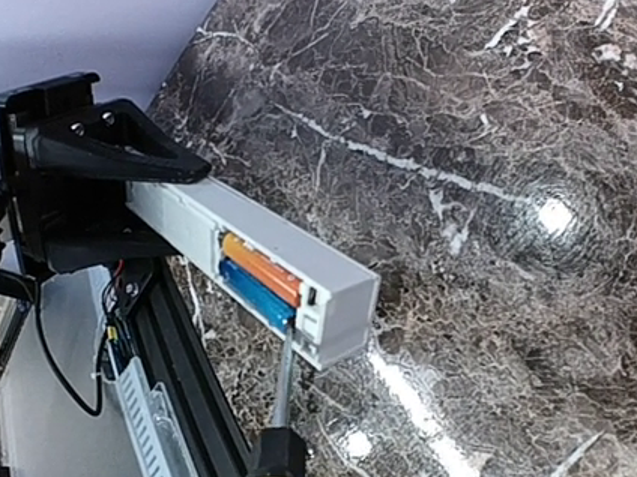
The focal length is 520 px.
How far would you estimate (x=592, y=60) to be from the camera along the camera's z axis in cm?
24.4

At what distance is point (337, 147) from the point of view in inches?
14.21

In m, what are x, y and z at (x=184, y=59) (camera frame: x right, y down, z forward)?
(-0.164, -0.227, 0.605)

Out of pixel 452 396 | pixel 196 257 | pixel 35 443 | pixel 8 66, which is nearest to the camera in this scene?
pixel 196 257

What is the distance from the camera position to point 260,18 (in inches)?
19.67

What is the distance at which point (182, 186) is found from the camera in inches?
8.00

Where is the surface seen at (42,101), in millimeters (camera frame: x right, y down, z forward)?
(-127, -67, 212)

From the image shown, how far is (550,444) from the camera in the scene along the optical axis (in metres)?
0.204

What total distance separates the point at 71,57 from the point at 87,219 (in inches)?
17.89

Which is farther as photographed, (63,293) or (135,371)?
(63,293)

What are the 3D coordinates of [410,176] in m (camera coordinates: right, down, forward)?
(0.056, -0.038, 0.309)

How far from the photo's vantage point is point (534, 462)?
0.206 meters

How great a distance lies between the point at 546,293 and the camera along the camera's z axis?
230 mm

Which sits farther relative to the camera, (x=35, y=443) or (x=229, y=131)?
(x=35, y=443)

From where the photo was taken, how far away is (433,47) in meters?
0.327

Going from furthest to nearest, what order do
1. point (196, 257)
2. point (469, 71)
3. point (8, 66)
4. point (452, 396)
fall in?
point (8, 66)
point (469, 71)
point (452, 396)
point (196, 257)

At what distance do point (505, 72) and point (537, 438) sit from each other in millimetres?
201

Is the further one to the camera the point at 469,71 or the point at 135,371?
the point at 135,371

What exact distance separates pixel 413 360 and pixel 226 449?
0.162 meters

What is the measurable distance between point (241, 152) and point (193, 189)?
249mm

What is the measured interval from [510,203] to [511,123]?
1.86 inches

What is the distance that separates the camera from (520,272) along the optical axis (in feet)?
0.795

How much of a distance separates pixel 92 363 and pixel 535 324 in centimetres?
47.6
